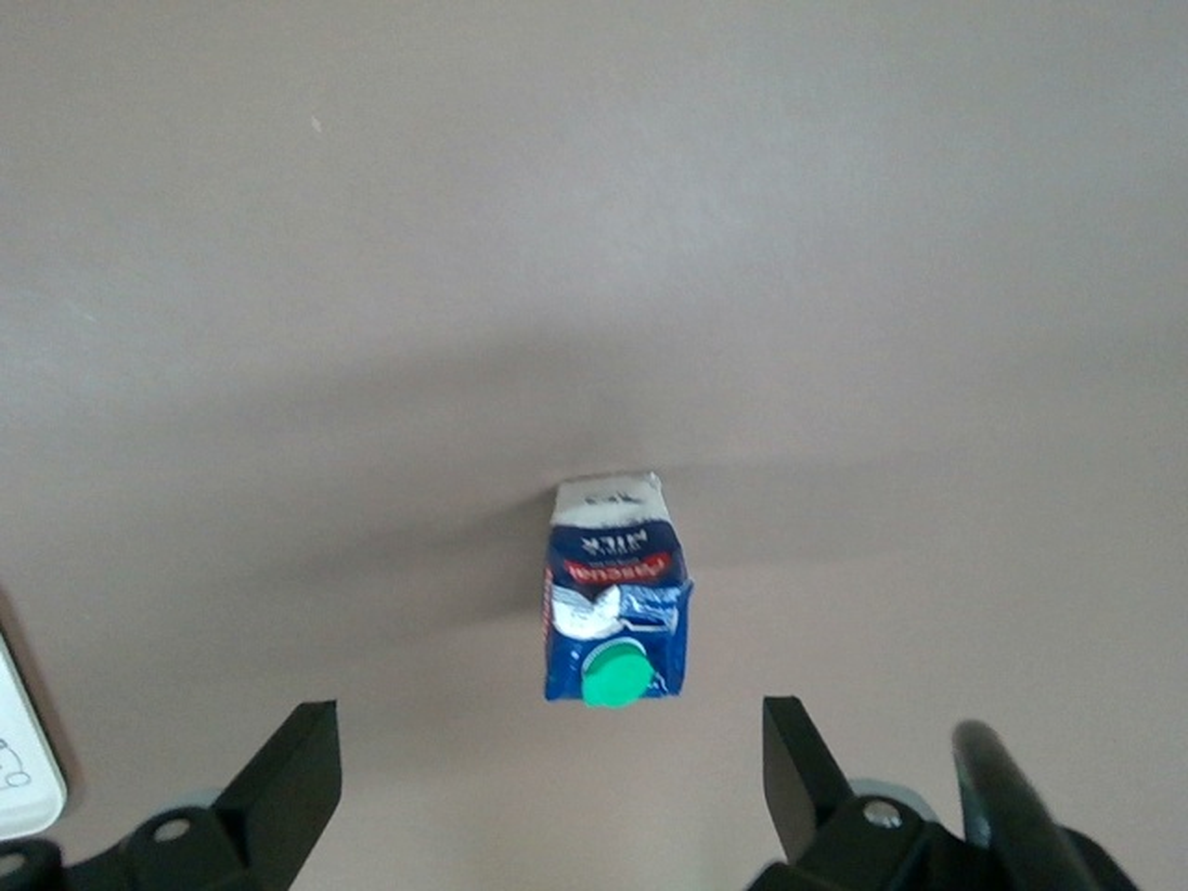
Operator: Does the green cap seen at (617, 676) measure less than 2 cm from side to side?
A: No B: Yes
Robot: A
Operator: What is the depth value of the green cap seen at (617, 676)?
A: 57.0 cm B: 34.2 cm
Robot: B
